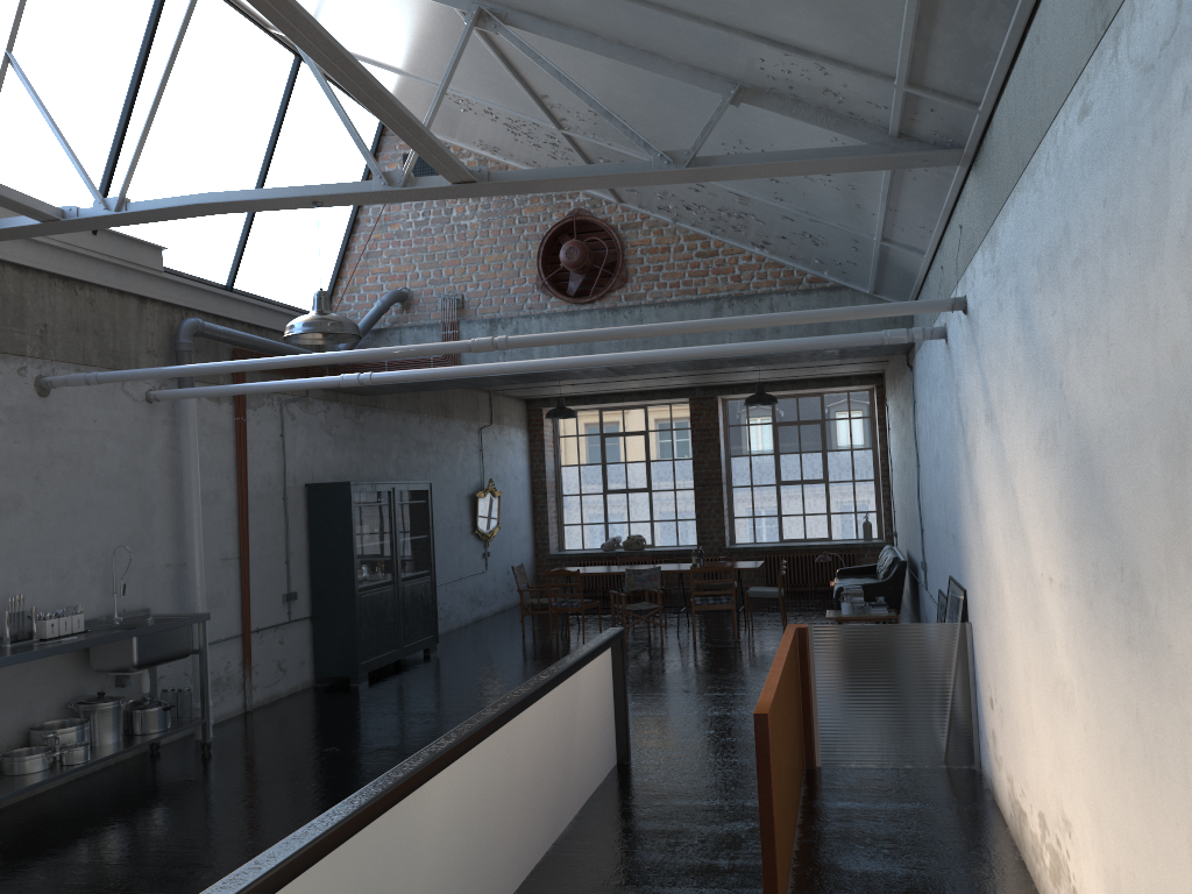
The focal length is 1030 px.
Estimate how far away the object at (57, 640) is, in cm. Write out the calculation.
Edge pixels: (34, 642), (79, 639)
Real span ~ 33.1 cm
Span in pixels = sqrt((79 - 34)**2 + (642 - 639)**2) = 45 px
Distance = focal length * real span / span in pixels = 1030 * 33.1 / 45 = 757.6 cm
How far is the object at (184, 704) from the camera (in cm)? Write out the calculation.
Edge pixels: (184, 686), (184, 721)
Real span ~ 30.0 cm
Span in pixels = 721 - 686 = 35 px
Distance = focal length * real span / span in pixels = 1030 * 30.0 / 35 = 882.9 cm
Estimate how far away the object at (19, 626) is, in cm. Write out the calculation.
Edge pixels: (16, 610), (16, 643)
Real span ~ 23.9 cm
Span in pixels = 643 - 610 = 33 px
Distance = focal length * real span / span in pixels = 1030 * 23.9 / 33 = 746.0 cm
